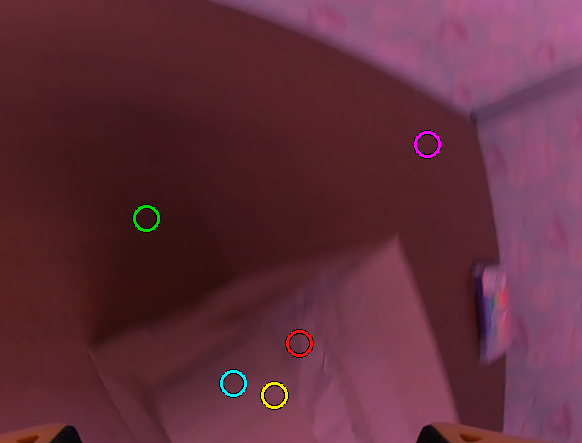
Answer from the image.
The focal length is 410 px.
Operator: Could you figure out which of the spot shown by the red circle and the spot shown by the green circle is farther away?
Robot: the spot shown by the green circle
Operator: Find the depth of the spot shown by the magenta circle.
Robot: 54 cm
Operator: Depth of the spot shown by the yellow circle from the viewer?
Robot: 13 cm
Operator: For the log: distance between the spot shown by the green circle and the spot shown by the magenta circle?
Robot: 41 cm
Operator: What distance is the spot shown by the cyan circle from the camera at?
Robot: 13 cm
